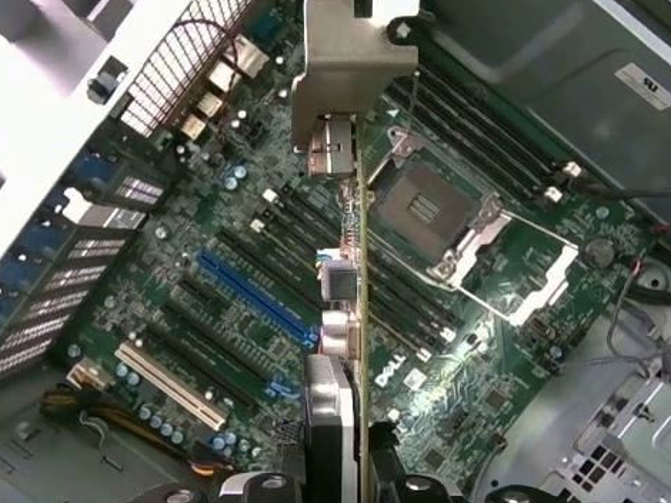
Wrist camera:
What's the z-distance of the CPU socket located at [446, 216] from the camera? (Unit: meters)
It's 0.386 m away.

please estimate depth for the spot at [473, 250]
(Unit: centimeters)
Its depth is about 37.9 cm.

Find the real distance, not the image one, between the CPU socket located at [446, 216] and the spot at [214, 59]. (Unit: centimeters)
It's about 18.0 cm.

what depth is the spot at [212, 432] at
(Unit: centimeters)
Around 37.5 cm.

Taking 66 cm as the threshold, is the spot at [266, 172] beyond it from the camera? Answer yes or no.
No.

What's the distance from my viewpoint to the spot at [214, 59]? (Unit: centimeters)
It's roughly 34.2 cm from the lens.

